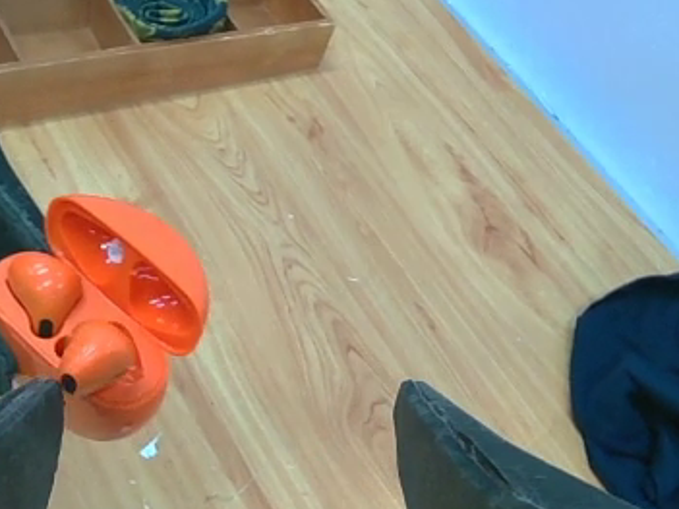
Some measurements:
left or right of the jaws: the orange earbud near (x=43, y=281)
left
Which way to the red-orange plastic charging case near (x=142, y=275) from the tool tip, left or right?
left
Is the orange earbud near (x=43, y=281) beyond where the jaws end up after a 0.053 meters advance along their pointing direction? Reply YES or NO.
NO
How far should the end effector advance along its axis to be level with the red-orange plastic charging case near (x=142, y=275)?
3.1 centimeters
